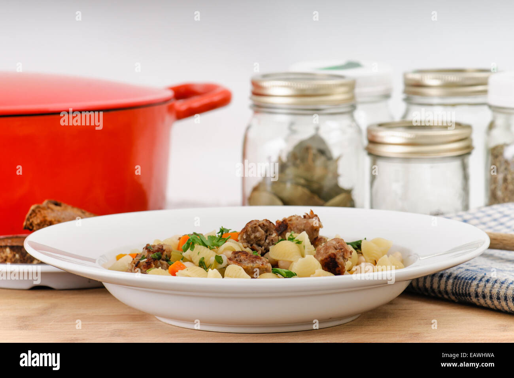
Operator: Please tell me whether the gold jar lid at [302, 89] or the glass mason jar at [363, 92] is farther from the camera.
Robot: The glass mason jar
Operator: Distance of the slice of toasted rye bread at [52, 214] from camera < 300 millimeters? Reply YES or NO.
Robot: NO
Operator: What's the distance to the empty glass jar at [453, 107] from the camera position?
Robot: 764 millimeters
